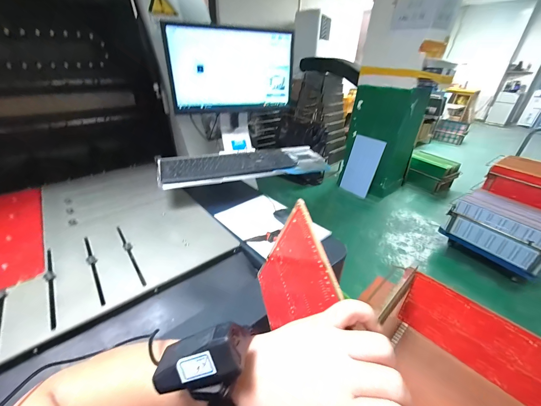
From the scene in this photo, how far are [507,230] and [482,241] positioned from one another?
15.5 cm

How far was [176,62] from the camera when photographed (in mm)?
753

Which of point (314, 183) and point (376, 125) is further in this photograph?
point (314, 183)

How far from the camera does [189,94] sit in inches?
32.05

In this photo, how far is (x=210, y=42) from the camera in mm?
761

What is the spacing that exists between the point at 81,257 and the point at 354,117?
8.747 feet

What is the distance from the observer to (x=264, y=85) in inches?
35.10

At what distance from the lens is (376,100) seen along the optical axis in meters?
2.356

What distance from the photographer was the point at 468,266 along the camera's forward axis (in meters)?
1.831

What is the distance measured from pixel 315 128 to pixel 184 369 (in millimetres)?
2758

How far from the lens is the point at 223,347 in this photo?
164mm

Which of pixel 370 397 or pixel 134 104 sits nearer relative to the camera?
pixel 370 397

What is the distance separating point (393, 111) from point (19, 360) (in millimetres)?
2682

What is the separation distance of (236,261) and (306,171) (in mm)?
459

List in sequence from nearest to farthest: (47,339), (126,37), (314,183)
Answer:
(47,339) < (126,37) < (314,183)

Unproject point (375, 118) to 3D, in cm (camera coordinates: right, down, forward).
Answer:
(105.2, -84.8, 242.2)

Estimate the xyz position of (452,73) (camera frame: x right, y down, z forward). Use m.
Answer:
(1.534, -1.089, 2.038)

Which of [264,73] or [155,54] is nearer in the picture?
[264,73]

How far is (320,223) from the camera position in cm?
195.0

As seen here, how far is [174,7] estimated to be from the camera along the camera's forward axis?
3.343ft

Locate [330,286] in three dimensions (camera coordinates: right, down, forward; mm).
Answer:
(55, 76, 221)

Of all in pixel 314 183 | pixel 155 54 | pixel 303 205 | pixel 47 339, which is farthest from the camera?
pixel 314 183

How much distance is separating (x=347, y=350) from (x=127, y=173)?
3.656ft
